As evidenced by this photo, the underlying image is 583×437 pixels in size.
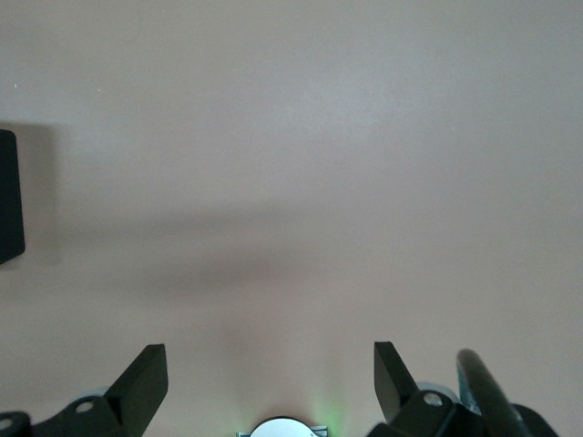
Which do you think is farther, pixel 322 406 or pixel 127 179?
pixel 322 406

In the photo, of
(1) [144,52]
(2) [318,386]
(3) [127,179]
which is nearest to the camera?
(1) [144,52]

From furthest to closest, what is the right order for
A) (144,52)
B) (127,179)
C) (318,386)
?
(318,386) → (127,179) → (144,52)

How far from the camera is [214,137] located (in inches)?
24.20

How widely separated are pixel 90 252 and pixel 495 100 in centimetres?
77.7

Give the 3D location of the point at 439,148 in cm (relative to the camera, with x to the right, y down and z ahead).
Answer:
(25.5, -12.4, 61.4)

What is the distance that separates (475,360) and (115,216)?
637mm

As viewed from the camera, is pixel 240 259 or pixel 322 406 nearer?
pixel 240 259

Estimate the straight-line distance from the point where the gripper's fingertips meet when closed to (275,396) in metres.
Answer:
0.630

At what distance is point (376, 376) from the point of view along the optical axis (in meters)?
0.144

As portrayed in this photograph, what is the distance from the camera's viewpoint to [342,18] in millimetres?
575

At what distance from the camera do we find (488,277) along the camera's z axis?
2.165 feet

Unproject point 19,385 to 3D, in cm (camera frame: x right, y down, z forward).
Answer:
(-56.2, 34.0, 71.8)

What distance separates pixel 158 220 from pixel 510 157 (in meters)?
0.641

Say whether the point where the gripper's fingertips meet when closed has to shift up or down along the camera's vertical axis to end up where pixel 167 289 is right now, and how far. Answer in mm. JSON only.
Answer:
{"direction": "down", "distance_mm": 73}

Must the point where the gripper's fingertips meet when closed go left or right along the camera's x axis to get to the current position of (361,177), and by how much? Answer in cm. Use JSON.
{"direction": "right", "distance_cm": 13.0}

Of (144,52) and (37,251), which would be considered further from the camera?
(37,251)

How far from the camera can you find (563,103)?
0.596 meters

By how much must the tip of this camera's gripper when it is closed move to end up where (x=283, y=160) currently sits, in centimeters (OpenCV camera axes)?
(-0.7, -16.4, 45.8)

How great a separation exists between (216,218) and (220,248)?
57 mm

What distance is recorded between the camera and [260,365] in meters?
0.703

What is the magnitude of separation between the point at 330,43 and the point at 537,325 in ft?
2.150

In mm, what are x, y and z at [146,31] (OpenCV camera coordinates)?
(-246, -314, 581)

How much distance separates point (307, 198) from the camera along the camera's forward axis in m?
0.635

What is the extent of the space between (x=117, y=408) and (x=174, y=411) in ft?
2.382

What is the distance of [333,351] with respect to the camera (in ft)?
2.280

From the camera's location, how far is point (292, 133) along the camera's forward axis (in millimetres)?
612
